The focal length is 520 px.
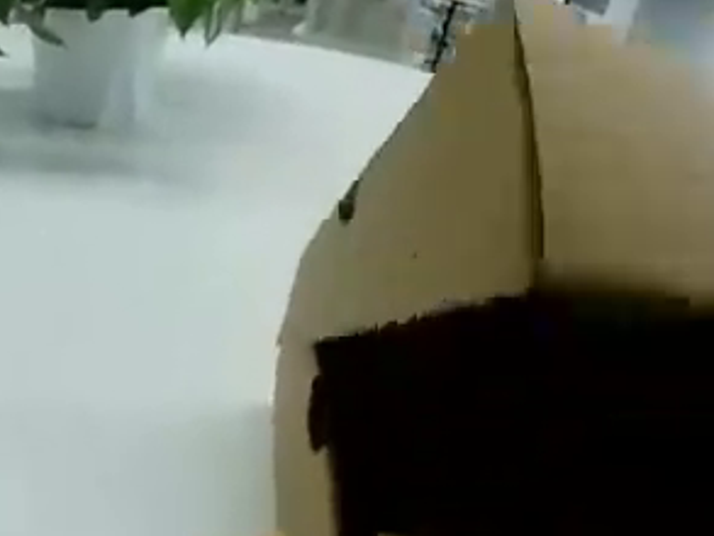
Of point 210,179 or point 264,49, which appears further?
point 264,49

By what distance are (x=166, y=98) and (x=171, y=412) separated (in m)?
0.461

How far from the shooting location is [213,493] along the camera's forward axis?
0.204 m

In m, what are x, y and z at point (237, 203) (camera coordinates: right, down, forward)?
(-0.095, -0.053, 0.407)

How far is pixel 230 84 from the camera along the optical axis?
0.669m

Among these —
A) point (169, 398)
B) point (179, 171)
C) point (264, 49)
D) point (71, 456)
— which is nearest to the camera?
point (71, 456)

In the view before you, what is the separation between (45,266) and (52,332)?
2.48 inches

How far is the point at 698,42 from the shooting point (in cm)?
476.9

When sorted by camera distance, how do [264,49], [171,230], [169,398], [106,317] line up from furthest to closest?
[264,49], [171,230], [106,317], [169,398]

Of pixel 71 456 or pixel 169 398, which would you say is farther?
pixel 169 398

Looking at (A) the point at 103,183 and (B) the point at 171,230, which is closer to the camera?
(B) the point at 171,230

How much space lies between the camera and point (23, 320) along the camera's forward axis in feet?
0.819

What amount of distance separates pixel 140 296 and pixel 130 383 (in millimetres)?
70

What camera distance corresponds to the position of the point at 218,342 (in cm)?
27.8

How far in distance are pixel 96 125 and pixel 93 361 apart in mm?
325

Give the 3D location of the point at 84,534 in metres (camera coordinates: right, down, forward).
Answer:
(-0.111, 0.107, 0.169)

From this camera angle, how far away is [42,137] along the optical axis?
0.432m

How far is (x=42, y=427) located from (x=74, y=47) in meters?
0.369

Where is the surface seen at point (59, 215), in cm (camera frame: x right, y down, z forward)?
(-21.8, -4.3, 33.7)

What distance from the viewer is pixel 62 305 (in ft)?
0.877

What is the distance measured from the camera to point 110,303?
0.918 feet

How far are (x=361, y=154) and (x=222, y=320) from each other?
0.313 metres

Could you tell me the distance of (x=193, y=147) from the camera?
1.552ft
